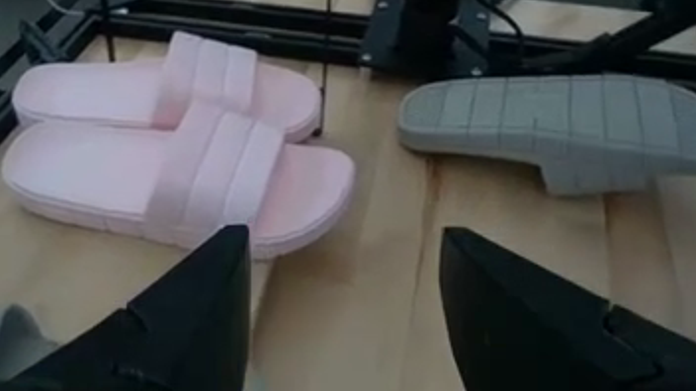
130 centimetres — is the surface at (x=576, y=178) closer than that to the camera?
yep
What depth does the camera see the surface at (x=194, y=18) at (centimetres)?
70 centimetres
From where this photo was taken, how far away is the surface at (x=167, y=97) (centimetres)?
46 centimetres
From this vantage point, how far off is the surface at (x=56, y=95) (centimetres)?
49 centimetres
What is the true 3D distance from the surface at (x=167, y=97) to the surface at (x=275, y=247) (centimetres)?
14 centimetres
How far is the surface at (x=546, y=194) away from the surface at (x=418, y=133) (centimetres)?
12 centimetres
